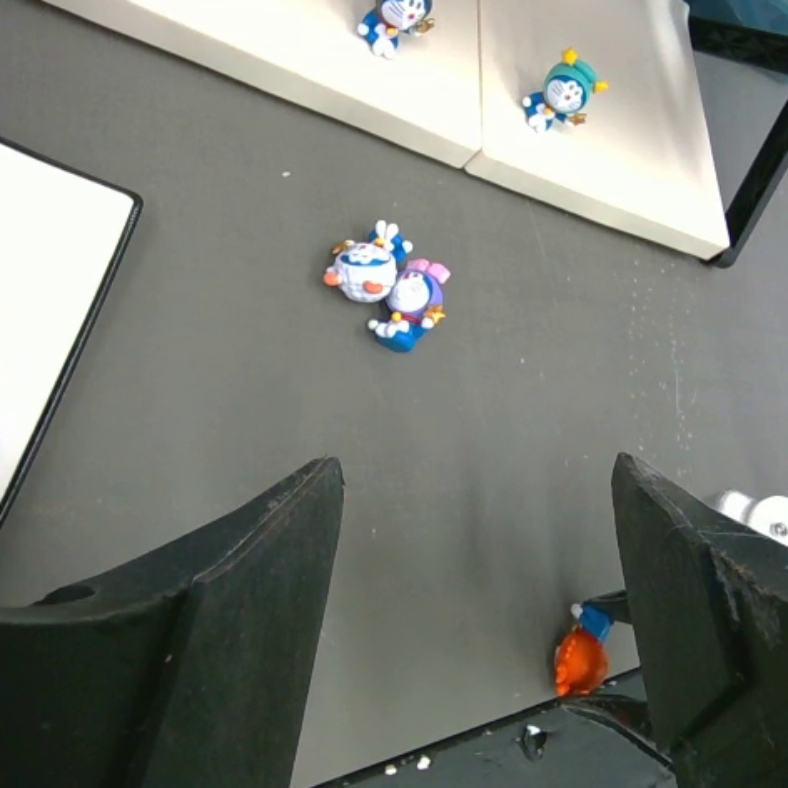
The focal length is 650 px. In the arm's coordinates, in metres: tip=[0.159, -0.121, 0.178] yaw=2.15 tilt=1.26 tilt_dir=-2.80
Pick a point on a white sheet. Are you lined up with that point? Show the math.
White sheet: at (25, 236)
Going straight down, the gripper lands at: (245, 530)
Gap right in the picture ≈ -0.100 m
Gap up in the picture ≈ 0.100 m
Picture right, in the arm's axes = (cos(yaw), sin(yaw)) = (cos(2.15), sin(2.15)) = (-0.547, 0.837)
Picture up, in the arm's axes = (-sin(yaw), cos(yaw)) = (-0.837, -0.547)
Move = gap right × picture right + gap up × picture up = -0.100 × (-0.547, 0.837) + 0.100 × (-0.837, -0.547) = (-0.029, -0.138) m
Goal = tip + move = (0.159, -0.121) + (-0.029, -0.138) = (0.130, -0.259) m
Length of the move = √((-0.029)² + (-0.138)²) = 0.141 m
Lined up (within 0.02 m)? 0.141 ≥ 0.02, so no
